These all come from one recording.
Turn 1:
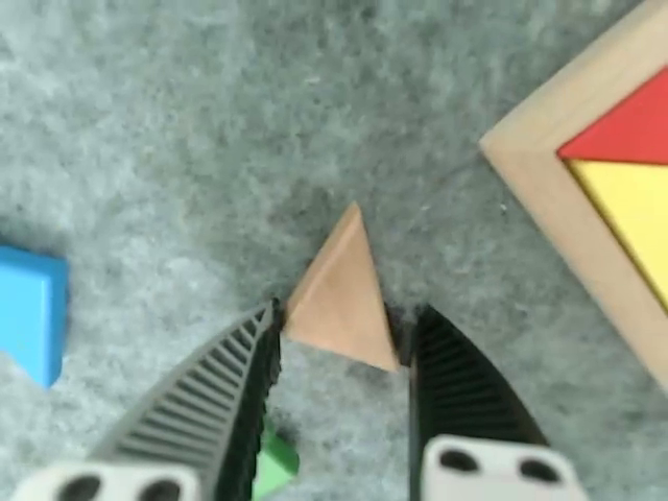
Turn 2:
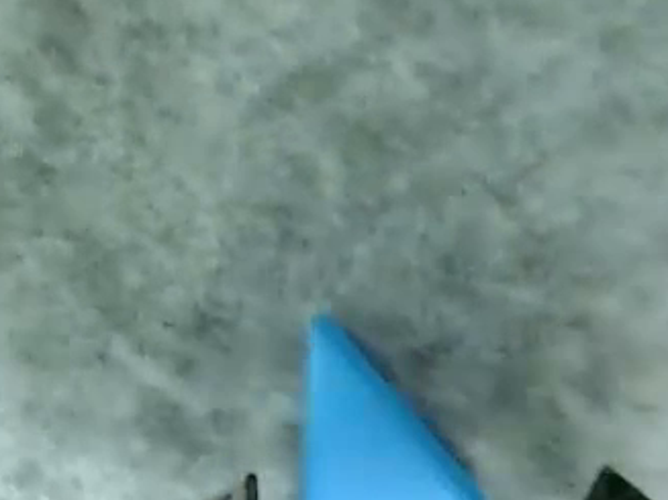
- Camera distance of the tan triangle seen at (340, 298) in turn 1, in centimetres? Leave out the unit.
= 10.1
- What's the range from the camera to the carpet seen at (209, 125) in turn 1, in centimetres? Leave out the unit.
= 9.2
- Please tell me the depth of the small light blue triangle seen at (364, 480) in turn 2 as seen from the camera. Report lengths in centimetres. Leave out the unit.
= 12.1
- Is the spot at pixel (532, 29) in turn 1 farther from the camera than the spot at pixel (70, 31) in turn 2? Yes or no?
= No
